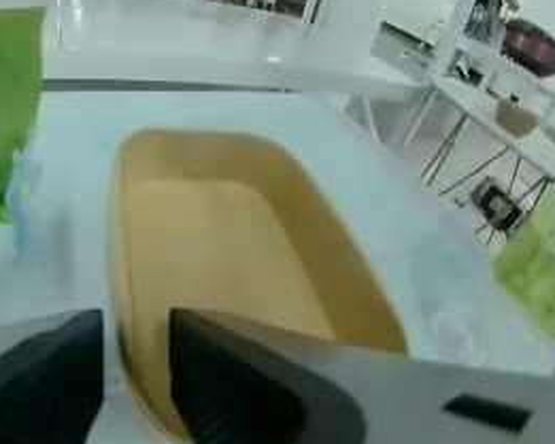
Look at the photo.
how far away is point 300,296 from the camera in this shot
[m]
About 0.182 meters
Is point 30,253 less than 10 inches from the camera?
Yep
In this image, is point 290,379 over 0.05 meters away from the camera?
Yep
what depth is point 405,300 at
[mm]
About 249 millimeters
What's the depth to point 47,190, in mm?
About 179 millimeters
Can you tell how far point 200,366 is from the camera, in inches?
About 3.7 inches
